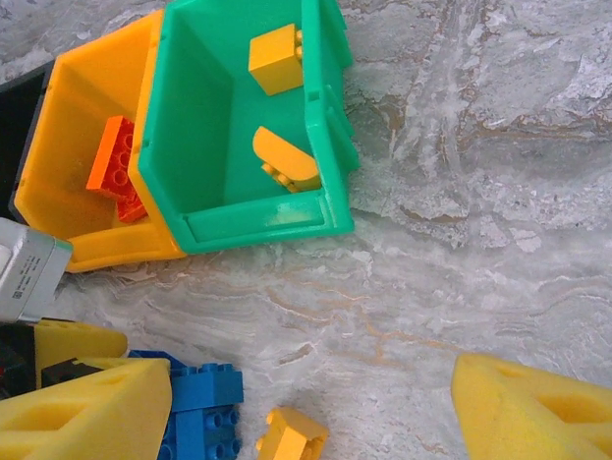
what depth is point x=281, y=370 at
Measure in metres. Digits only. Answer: 0.240
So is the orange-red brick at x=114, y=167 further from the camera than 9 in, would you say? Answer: Yes.
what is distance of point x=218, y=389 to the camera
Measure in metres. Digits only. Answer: 0.225
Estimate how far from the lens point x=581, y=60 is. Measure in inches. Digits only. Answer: 8.8
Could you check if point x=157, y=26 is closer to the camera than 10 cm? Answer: No.
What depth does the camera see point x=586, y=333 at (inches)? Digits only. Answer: 7.2
